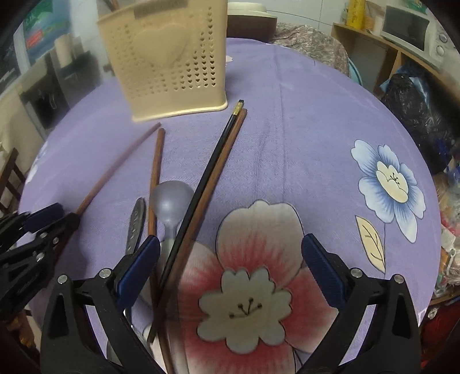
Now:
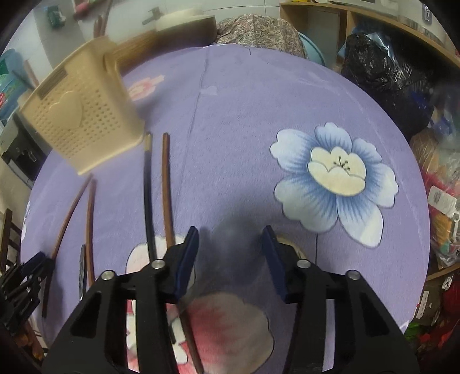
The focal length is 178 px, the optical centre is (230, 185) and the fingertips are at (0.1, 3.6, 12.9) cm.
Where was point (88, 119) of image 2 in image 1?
[183, 62]
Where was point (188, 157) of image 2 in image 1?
[285, 136]
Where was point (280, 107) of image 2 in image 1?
[350, 120]
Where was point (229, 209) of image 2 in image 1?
[329, 189]
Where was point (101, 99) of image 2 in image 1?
[210, 48]
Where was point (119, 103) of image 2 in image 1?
[222, 61]
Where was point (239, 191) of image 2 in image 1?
[334, 177]
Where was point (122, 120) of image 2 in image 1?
[219, 80]
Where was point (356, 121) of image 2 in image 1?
[401, 150]
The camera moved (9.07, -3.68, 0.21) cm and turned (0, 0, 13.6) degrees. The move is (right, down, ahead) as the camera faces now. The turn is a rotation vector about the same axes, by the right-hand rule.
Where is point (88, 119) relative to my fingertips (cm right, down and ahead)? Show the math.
Same point in image 1: (183, 62)
Lens distortion: too large to triangulate
Depth ≈ 15.0 cm
Right of the camera ≈ -17.1 cm
Down from the camera ≈ -7.9 cm
Offset = (right, down, depth) − fingertips = (-17.1, -7.9, 15.0) − (0.1, 3.6, 12.9) = (-17.2, -11.5, 2.1) cm
If I closed now, would that point be between the fingertips? no
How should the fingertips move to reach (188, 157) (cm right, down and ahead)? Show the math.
Same point in image 1: (285, 136)
Lens distortion: small
Without the rotation = (285, 136) rotated by (0, 0, -13.6) degrees = (272, 124)
Disparity in x = 272 − 188 = 84 px
Pixels from centre = 272 − 230 = 42 px
Depth = (focal length × move right − pixels from centre × move ahead) / disparity = (178 × 9.07 − 42 × 0.21) / 84 = (1614.46 − 8.82) / 84 = 1605.64 / 84 = 19.1 cm
Right of the camera ≈ -4.6 cm
Down from the camera ≈ -3.1 cm
Offset = (right, down, depth) − fingertips = (-4.6, -3.1, 19.1) − (0.1, 3.6, 12.9) = (-4.7, -6.7, 6.2) cm
If I closed now, would that point be between the fingertips? no
